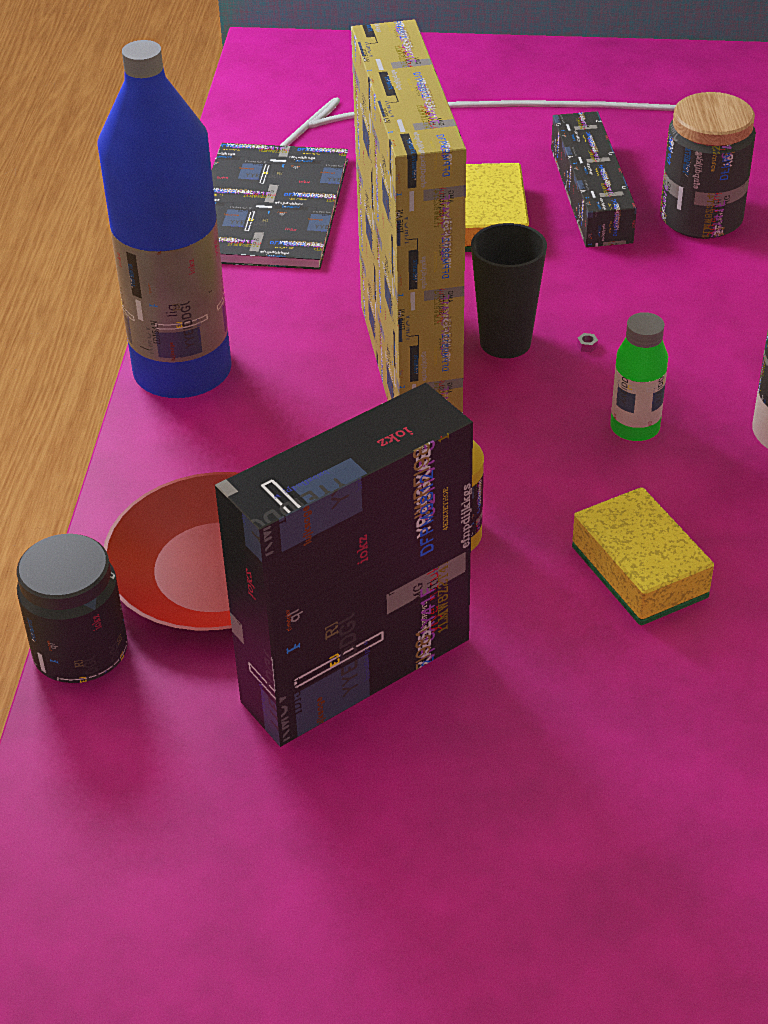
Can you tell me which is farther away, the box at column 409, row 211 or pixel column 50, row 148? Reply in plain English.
Pixel column 50, row 148 is further away.
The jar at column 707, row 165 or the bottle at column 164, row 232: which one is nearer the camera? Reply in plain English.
Going with the bottle.
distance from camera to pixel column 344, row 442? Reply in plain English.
About 3.8 feet.
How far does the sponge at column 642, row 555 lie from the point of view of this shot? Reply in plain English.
That's 4.3 feet.
